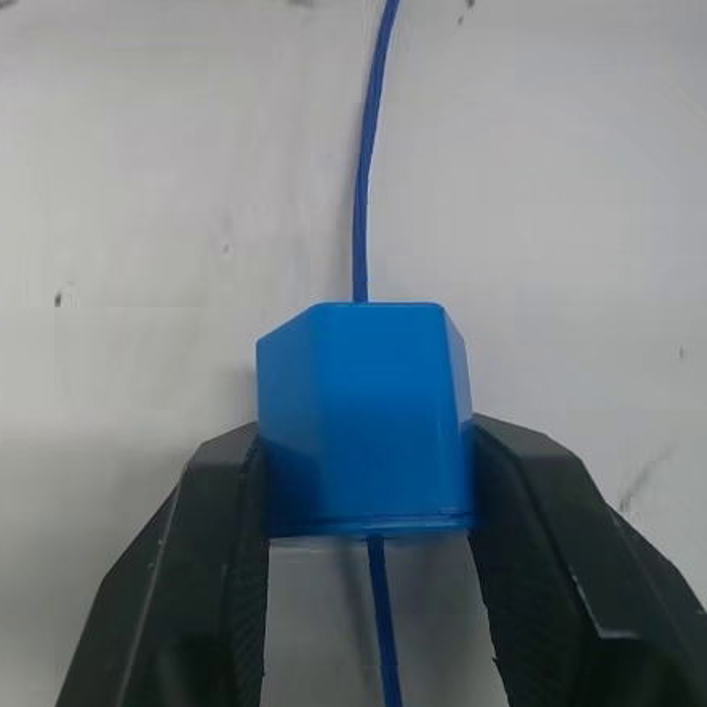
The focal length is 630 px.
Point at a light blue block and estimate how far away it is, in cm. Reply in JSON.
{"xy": [362, 383], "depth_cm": 8.3}
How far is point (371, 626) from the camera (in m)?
0.094
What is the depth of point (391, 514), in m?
0.079
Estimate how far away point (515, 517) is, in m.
0.073
